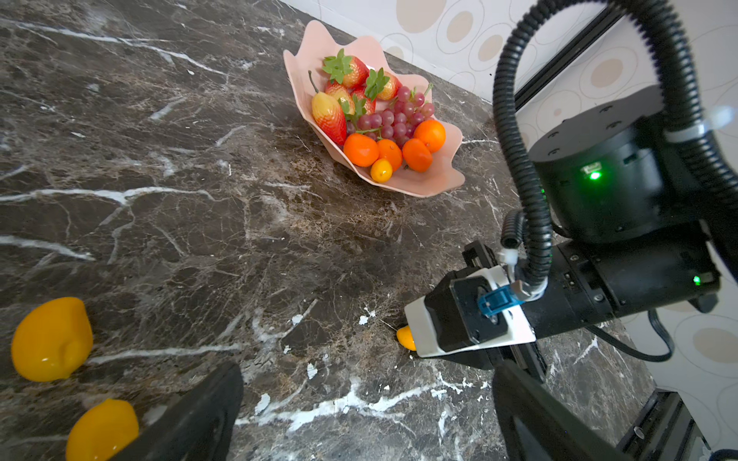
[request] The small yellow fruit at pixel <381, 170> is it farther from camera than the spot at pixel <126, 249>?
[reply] yes
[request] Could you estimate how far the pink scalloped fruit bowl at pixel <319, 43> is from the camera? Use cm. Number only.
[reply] 31.6
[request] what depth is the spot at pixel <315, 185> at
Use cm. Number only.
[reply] 29.0
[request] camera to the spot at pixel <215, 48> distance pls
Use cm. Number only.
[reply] 30.5
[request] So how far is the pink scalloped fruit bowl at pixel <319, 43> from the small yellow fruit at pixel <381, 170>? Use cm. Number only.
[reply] 16.7
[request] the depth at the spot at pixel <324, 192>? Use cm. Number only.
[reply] 29.2
